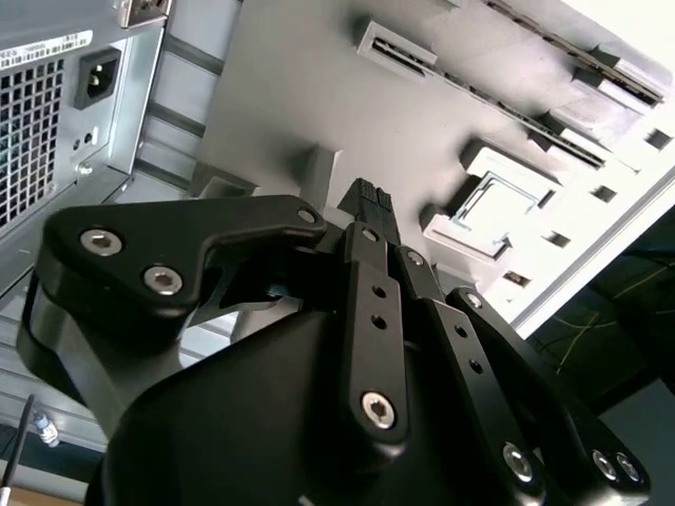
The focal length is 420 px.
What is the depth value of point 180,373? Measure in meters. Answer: 0.065
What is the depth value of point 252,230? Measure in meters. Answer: 0.101
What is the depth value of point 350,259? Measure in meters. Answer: 0.108
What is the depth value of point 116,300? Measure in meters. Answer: 0.068
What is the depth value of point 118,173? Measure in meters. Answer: 0.254
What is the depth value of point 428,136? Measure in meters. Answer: 0.239
